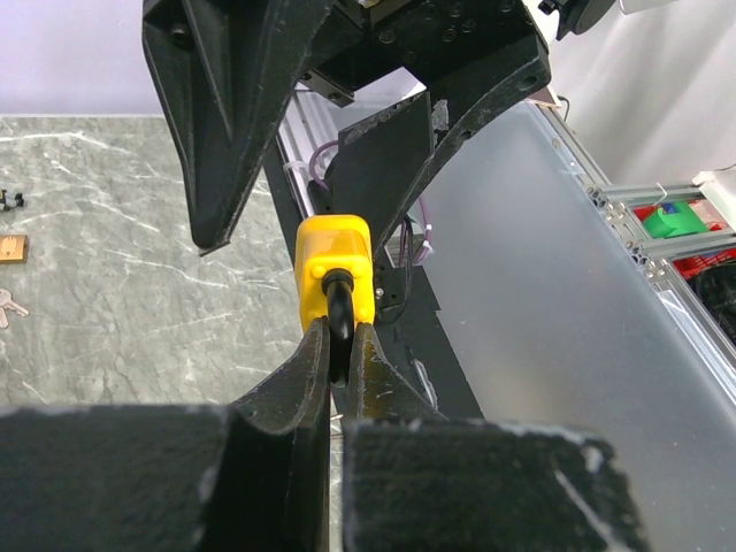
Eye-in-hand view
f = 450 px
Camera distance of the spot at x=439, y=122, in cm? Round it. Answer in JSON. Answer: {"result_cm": 19}
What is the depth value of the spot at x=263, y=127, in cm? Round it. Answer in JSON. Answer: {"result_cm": 13}
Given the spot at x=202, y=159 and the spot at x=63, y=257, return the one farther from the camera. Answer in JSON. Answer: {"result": "spot at x=63, y=257"}
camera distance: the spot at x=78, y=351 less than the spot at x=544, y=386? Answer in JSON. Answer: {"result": true}
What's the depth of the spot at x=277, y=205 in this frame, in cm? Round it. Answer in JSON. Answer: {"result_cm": 58}
